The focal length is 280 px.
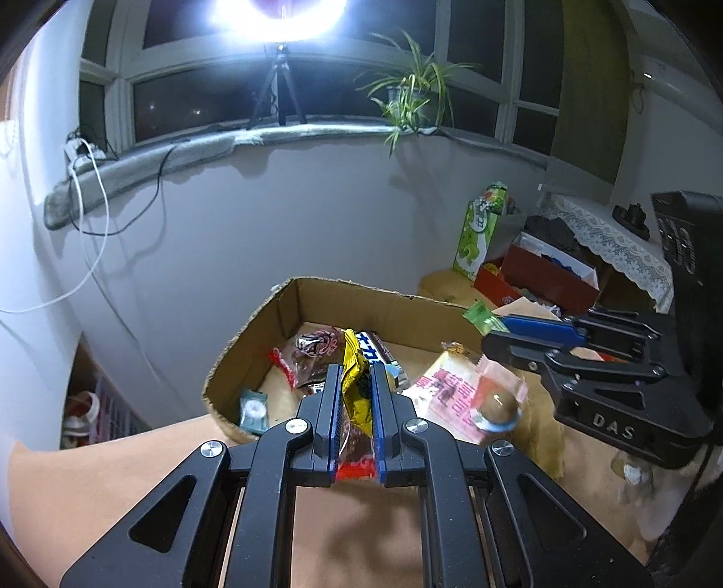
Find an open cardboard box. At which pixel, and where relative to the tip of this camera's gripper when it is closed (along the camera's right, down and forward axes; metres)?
(280, 316), offset (-0.074, -0.018, 0.137)

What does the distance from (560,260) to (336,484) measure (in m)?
0.904

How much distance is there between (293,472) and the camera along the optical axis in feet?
0.210

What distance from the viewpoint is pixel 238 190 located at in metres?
0.464

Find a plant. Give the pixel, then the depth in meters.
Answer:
[406,94], 0.450 meters

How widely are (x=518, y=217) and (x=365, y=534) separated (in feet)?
2.986

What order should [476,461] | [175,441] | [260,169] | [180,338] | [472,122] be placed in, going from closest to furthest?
[476,461] → [175,441] → [260,169] → [180,338] → [472,122]

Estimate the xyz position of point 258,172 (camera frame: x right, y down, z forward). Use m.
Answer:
(-0.185, -0.241, 0.463)

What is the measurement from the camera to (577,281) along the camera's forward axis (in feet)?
1.923

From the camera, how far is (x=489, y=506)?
0.053 meters

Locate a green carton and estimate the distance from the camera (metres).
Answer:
(476, 235), 0.788 metres

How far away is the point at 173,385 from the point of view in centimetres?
62.6

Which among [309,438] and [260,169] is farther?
[260,169]

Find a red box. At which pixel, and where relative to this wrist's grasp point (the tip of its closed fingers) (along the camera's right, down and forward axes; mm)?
(542,276), offset (525, -102, 524)

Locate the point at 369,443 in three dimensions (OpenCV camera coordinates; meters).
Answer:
(0.008, 0.084, 0.148)

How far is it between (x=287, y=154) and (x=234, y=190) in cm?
12.1

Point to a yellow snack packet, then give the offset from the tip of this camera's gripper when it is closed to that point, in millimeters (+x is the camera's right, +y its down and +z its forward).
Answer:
[355,385], offset (0, 0, -21)

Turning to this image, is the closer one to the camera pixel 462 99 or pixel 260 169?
pixel 260 169

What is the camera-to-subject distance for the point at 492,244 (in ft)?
2.484

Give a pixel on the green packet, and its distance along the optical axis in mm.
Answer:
(481, 314), 171 mm

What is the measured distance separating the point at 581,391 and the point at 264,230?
0.564 metres

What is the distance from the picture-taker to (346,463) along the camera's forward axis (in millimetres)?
137

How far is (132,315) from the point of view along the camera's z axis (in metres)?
0.472
